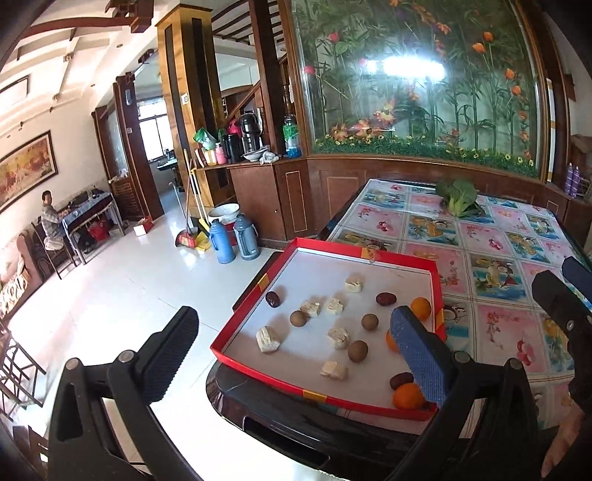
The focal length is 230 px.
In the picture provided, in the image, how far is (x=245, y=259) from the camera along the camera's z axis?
180.7 centimetres

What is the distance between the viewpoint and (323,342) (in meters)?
0.26

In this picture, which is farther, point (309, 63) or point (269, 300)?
point (309, 63)

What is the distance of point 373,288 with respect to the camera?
1.076 feet

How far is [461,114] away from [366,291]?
142.6cm

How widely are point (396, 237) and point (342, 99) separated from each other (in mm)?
1228

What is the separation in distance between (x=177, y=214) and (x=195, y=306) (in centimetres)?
215.7

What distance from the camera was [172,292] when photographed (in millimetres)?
1540

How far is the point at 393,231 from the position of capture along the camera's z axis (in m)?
0.48

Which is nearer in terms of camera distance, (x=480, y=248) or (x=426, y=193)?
(x=480, y=248)

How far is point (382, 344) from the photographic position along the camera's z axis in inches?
9.52

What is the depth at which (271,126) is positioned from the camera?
147.9cm

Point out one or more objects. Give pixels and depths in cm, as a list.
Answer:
- red tray (437, 287): 28.3 cm

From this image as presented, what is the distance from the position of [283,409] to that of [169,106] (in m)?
2.42

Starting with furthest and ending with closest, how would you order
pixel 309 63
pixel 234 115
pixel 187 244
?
pixel 187 244
pixel 234 115
pixel 309 63

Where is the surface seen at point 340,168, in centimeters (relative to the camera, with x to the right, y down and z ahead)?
(31.3, -50.0, 144.1)

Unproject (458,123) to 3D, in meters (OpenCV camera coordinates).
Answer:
(1.032, -0.751, 0.993)

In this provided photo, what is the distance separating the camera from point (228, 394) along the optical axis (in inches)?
8.41
